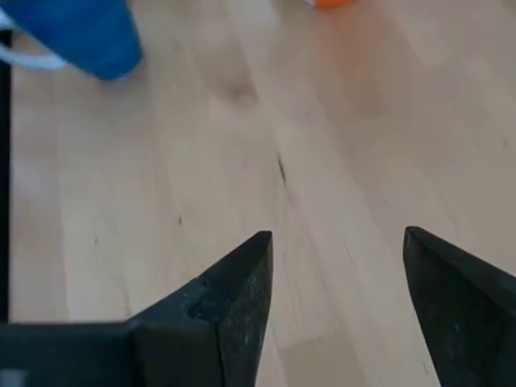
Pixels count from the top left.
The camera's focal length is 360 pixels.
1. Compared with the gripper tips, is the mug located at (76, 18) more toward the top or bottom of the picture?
Top
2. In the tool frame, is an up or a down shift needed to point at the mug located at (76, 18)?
Up
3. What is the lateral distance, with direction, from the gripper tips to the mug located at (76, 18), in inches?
Left: 7 inches
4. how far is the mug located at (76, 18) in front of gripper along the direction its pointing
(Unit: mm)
About 206 millimetres
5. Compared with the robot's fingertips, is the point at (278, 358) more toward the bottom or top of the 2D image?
Bottom
